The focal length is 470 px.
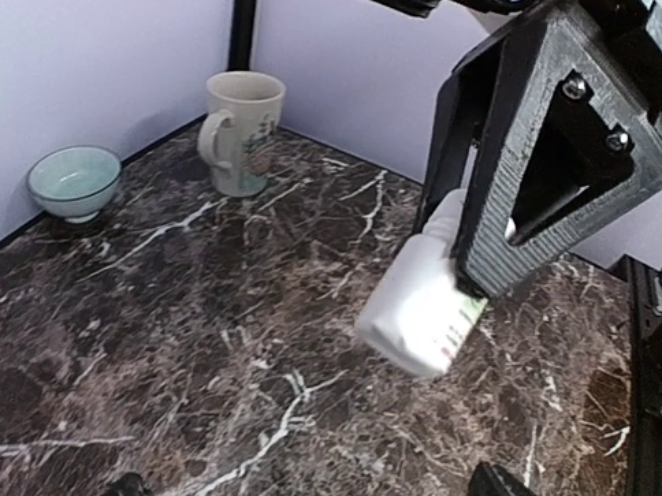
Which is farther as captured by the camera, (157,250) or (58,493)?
(157,250)

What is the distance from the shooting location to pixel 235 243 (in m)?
0.520

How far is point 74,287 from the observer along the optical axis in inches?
16.84

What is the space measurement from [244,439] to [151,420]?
0.256 ft

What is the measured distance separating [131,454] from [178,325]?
136 millimetres

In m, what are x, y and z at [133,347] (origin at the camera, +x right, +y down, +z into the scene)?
(-0.178, 0.091, 0.393)

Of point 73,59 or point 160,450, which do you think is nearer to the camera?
point 160,450

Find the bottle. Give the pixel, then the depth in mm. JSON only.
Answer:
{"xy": [423, 319], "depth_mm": 121}

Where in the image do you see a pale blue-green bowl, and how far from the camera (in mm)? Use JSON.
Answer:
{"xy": [74, 179], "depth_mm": 505}

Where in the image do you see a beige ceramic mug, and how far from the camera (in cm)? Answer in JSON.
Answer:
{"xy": [242, 131], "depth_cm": 51.1}

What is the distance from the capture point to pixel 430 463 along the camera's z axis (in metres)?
0.362

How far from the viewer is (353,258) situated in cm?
53.8

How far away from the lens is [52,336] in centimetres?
37.9

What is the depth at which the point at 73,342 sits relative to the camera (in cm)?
38.1

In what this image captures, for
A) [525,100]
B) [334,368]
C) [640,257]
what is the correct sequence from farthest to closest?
1. [640,257]
2. [334,368]
3. [525,100]

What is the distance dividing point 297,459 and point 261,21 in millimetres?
678

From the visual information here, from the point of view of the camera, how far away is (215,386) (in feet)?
1.256

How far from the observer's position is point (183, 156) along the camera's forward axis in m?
0.636

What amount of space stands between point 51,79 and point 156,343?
1.087 ft

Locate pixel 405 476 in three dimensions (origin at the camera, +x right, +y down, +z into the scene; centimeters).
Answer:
(6.3, 18.6, 35.1)
